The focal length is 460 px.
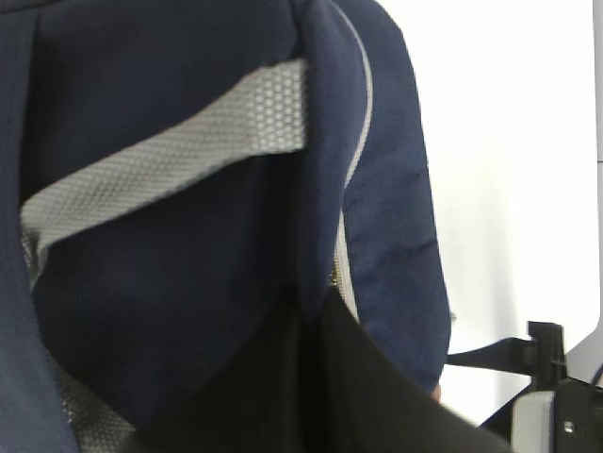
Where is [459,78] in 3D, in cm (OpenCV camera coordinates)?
(17.4, -14.5, 51.2)

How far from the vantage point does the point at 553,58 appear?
63.4 cm

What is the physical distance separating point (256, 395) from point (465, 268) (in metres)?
0.511

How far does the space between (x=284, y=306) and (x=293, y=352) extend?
0.062ft

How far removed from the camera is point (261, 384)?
73 mm

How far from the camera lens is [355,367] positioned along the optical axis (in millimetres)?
79

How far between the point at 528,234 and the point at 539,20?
0.279m

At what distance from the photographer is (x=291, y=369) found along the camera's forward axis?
0.079 m

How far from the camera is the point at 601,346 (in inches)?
30.56

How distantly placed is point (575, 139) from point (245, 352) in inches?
29.00

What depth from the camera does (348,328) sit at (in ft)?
0.309

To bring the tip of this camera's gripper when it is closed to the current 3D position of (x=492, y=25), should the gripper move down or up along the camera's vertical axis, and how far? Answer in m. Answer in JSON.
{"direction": "up", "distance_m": 0.248}

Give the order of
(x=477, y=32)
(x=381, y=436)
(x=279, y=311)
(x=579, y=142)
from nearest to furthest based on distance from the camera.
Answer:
(x=381, y=436) < (x=279, y=311) < (x=477, y=32) < (x=579, y=142)

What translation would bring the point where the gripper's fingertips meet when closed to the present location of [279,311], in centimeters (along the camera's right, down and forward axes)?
(-0.7, -1.0, -2.0)

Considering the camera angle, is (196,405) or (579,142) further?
(579,142)

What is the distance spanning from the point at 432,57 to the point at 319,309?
1.462 feet

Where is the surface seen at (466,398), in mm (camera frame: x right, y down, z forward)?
(197, 223, 557)

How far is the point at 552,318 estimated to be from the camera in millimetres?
668

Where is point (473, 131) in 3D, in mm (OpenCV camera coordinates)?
(197, -90, 533)

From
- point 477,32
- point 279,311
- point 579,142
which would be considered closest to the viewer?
point 279,311

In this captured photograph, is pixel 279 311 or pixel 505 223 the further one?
pixel 505 223

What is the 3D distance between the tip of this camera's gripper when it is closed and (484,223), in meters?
0.488

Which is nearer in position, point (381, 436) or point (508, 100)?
point (381, 436)

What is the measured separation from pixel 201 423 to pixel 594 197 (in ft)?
2.693

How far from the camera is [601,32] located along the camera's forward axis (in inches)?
28.02

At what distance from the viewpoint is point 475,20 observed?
524mm

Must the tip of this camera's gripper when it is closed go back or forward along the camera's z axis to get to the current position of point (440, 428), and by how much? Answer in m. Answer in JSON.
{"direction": "back", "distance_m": 0.060}
